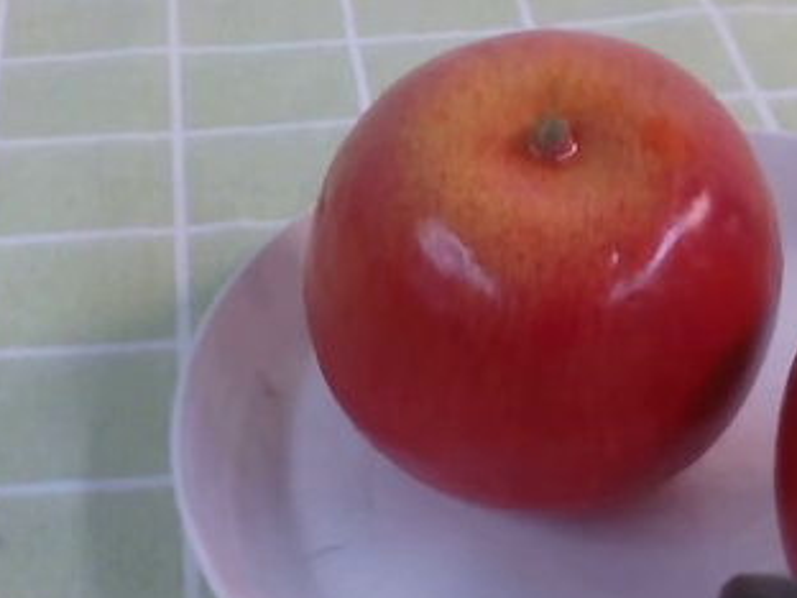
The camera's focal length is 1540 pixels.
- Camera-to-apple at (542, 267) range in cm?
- about 23.3 centimeters
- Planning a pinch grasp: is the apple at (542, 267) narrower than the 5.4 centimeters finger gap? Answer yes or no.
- no
